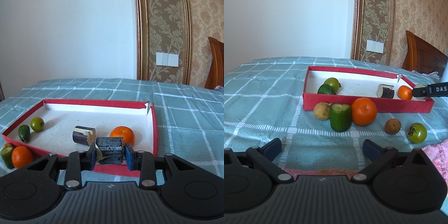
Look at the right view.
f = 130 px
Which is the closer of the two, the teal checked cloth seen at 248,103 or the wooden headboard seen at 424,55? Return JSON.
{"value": "teal checked cloth"}
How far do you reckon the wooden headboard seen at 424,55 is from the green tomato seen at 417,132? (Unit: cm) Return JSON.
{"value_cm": 139.8}
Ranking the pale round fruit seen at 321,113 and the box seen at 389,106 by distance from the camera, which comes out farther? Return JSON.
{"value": "box"}
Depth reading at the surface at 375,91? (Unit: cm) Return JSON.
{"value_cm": 32.7}
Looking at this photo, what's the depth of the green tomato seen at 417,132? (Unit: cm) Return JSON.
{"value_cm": 16.3}
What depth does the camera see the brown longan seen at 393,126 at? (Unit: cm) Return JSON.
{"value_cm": 18.2}
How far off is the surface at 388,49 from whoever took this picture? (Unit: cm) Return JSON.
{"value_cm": 94.6}
